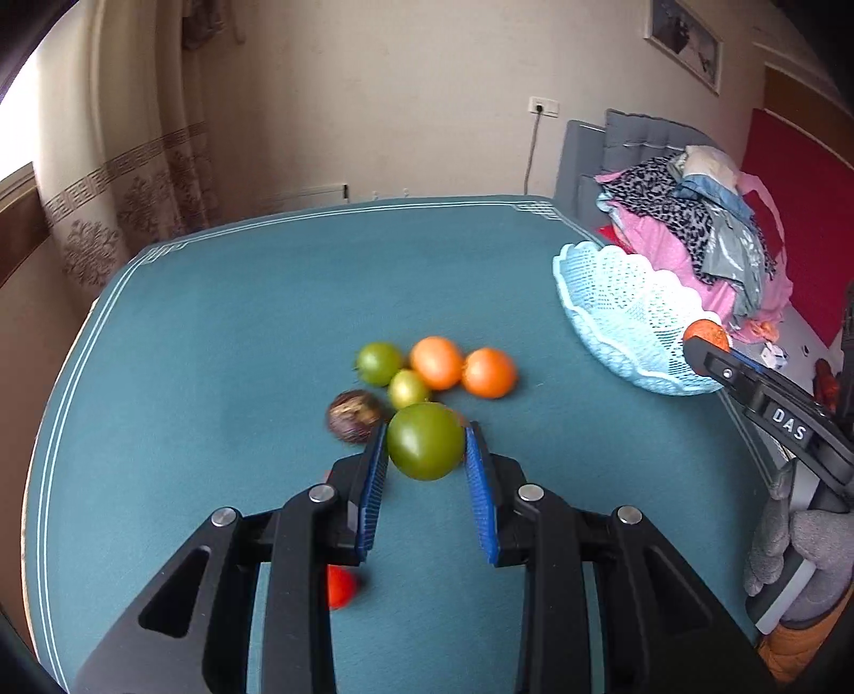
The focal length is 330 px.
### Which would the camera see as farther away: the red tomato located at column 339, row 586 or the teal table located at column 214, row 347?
The teal table

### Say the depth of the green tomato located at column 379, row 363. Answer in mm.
236mm

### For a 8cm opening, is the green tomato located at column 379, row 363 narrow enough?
Yes

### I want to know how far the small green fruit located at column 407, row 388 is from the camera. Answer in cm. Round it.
23cm

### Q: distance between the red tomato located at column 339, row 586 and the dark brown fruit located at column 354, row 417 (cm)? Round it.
11cm

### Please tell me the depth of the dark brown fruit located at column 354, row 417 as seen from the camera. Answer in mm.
209mm

